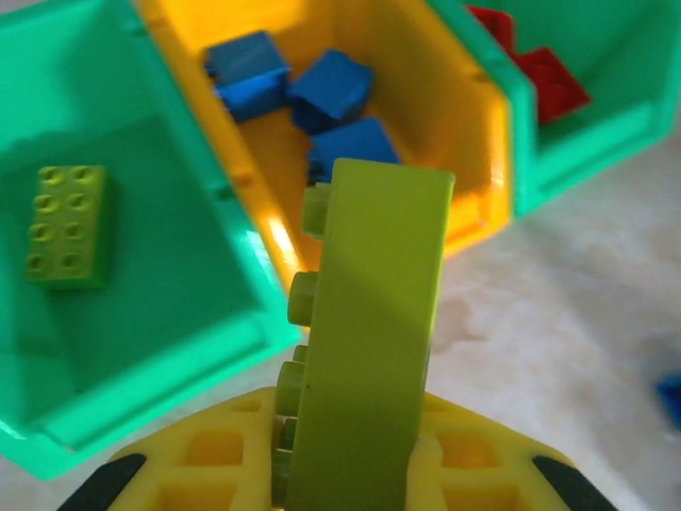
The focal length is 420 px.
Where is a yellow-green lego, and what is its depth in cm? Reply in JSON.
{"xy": [69, 233], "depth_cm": 20.6}
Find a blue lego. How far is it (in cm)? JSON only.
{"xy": [330, 96], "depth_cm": 22.9}
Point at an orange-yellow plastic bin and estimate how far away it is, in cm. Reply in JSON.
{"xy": [443, 112], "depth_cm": 20.9}
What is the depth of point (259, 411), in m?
0.07
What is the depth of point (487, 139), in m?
0.19
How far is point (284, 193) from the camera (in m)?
0.24
